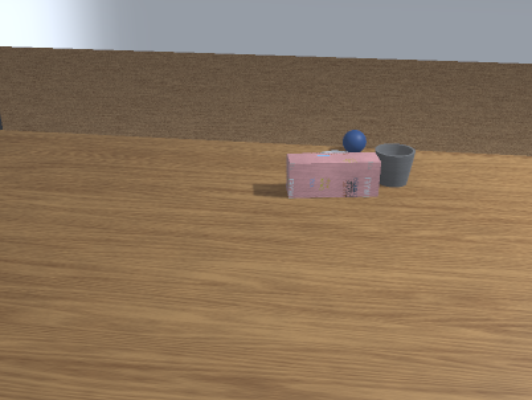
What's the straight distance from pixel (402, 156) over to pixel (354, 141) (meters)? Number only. 0.190
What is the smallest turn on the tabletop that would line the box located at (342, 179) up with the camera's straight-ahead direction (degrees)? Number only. 86
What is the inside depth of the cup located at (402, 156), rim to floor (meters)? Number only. 0.059
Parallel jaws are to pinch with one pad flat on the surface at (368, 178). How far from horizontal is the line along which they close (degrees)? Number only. 0
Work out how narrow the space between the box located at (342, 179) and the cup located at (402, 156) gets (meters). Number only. 0.009
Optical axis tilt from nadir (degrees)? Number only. 66
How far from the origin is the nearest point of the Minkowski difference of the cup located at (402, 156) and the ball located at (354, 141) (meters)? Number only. 0.113
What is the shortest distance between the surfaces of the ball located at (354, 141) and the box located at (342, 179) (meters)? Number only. 0.159
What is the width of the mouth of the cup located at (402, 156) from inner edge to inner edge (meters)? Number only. 0.065
